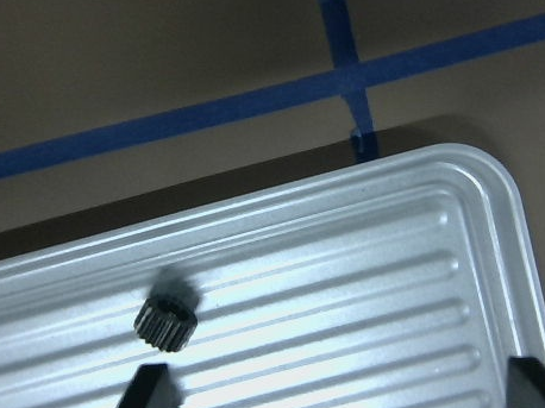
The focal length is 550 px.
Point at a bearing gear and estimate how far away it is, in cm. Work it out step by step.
Location: (167, 322)
Edge pixels: (141, 308), (190, 336)
Apparent size = √((190 - 141)² + (336 - 308)²) = 56 px
True size ≈ 2.2 cm
Distance from the camera = focal length × true size / apparent size = 550 × 2.2 / 56 = 21.6 cm
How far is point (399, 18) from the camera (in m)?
0.21
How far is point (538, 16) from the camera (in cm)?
21.5
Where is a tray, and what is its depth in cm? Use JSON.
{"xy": [494, 200], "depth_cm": 21.3}
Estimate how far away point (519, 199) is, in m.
0.21
